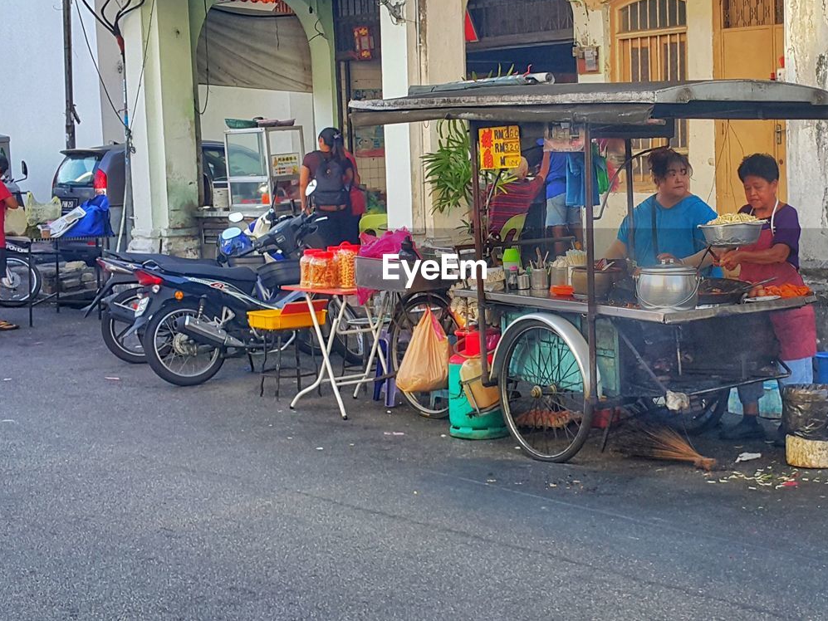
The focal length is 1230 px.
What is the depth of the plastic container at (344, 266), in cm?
871.9
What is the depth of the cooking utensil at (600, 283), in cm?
705.9
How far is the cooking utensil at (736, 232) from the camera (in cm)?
667.2
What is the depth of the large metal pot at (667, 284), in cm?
654.9
